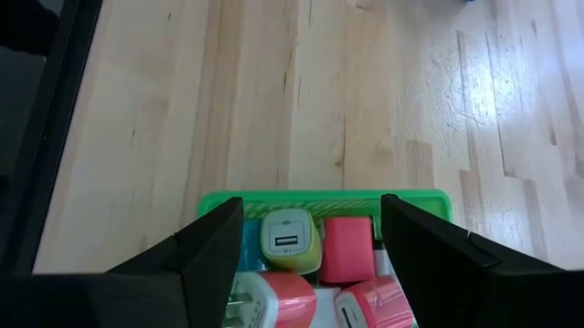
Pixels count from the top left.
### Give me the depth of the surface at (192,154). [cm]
20.3 centimeters

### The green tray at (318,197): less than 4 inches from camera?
No

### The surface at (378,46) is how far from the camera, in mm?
275 millimeters

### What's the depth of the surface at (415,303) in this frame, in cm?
8.4 centimeters

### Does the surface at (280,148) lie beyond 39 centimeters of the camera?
No

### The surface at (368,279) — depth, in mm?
179 millimeters

